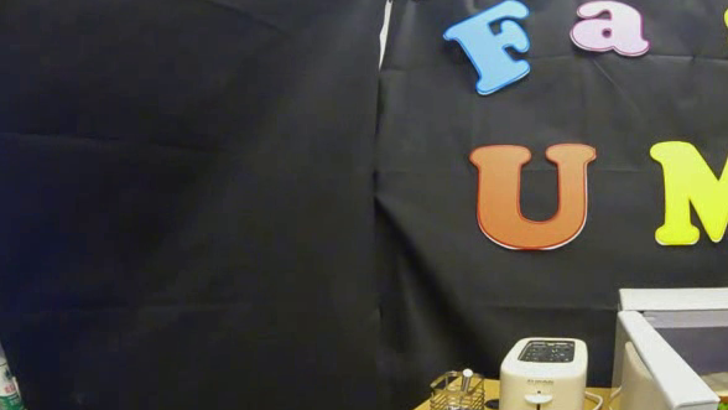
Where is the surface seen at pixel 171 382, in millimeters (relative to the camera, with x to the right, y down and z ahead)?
(-398, 347, 625)

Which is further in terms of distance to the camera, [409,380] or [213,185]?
[409,380]

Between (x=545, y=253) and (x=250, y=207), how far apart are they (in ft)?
2.186

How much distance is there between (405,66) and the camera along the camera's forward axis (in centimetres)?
110.3

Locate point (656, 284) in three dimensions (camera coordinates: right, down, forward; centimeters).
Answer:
(63.6, 19.1, 68.0)

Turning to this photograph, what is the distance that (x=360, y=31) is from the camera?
1.065m

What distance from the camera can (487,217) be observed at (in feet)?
3.027

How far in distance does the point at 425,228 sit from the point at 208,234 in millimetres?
534

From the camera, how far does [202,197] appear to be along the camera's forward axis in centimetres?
74.1

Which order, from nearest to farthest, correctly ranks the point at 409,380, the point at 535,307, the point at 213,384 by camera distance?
1. the point at 213,384
2. the point at 535,307
3. the point at 409,380

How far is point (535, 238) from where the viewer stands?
855mm

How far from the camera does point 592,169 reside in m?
0.809

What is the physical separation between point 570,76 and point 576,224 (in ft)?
1.455

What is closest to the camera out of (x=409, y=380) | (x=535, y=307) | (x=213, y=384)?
(x=213, y=384)

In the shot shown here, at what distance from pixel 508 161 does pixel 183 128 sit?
0.743m

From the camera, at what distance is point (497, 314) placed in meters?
0.873

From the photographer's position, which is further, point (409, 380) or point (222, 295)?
point (409, 380)

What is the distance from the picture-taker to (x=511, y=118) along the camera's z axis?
0.932m

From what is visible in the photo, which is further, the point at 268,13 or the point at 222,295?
the point at 268,13

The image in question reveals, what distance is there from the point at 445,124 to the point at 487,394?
0.750 meters

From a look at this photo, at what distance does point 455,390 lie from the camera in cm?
54.7

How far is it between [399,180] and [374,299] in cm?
35.7

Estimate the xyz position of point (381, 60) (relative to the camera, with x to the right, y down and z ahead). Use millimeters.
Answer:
(27, -500, 1145)
